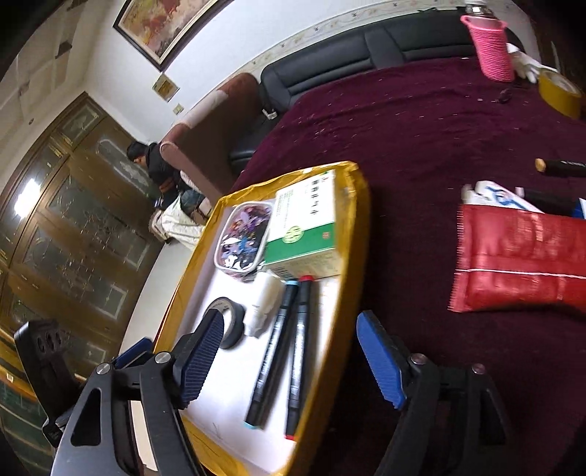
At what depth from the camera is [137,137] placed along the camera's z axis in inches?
90.81

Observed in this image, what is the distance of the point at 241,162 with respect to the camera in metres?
1.27

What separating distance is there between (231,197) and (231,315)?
0.562 feet

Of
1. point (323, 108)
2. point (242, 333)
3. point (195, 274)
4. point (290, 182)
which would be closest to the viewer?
point (242, 333)

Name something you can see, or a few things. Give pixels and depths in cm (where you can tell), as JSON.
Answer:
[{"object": "pink knitted cup", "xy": [493, 48]}, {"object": "dark pen", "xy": [560, 168]}, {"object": "yellow tape roll", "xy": [559, 92]}, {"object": "red packet", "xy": [520, 256]}, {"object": "markers", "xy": [298, 353], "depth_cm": 15.8}]

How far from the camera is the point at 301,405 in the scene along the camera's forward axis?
0.14m

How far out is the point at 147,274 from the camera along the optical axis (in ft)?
8.75

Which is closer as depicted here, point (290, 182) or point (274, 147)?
point (290, 182)

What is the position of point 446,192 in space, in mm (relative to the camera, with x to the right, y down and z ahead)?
(150, -57, 171)

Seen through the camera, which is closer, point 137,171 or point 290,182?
point 290,182

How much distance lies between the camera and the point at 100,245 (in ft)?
7.03

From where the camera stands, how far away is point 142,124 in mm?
2163

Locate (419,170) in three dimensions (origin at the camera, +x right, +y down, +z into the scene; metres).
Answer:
(0.140, -0.089, 0.202)

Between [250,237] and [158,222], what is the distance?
2.29 metres

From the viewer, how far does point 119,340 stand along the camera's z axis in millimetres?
2229

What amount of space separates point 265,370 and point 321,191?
0.16 meters

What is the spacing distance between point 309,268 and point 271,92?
5.179 ft

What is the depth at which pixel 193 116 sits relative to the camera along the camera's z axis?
108.4cm
